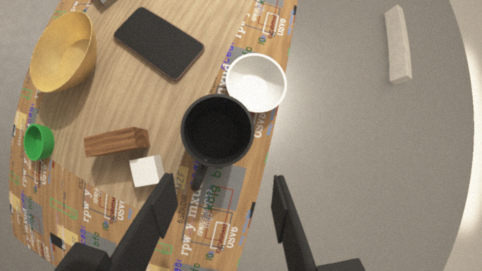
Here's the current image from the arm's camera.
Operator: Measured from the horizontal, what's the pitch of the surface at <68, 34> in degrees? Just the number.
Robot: 64
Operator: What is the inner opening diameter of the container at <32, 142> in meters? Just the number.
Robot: 0.054
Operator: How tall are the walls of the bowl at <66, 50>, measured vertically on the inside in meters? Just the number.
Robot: 0.057
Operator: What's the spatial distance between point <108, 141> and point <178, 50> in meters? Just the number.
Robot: 0.162
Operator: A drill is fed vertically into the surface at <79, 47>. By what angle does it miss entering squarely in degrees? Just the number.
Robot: 0
